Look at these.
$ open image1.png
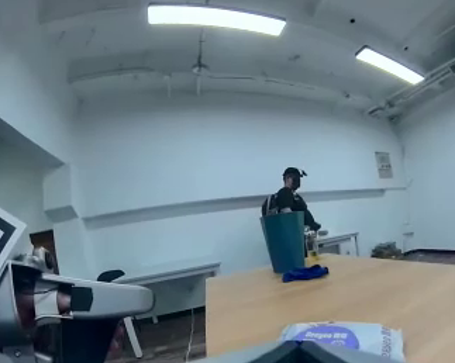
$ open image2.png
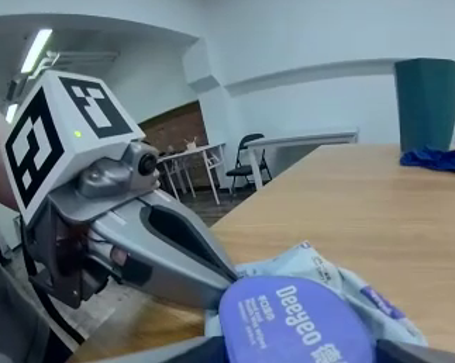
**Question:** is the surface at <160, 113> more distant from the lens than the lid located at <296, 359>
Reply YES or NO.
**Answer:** YES

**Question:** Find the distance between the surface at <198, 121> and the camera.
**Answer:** 3.17 m

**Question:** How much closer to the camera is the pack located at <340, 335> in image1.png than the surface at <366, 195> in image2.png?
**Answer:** 0.06 m

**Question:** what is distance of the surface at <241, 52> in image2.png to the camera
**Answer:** 2.54 m

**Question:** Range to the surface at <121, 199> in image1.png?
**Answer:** 2.67 m

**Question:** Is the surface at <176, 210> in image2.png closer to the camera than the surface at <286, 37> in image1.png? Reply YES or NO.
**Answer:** YES

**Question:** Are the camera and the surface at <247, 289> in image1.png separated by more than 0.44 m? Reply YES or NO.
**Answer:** YES

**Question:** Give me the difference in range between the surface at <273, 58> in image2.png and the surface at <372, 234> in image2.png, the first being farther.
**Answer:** 2.18 m

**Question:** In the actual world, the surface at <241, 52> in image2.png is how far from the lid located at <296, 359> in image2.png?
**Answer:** 2.97 m

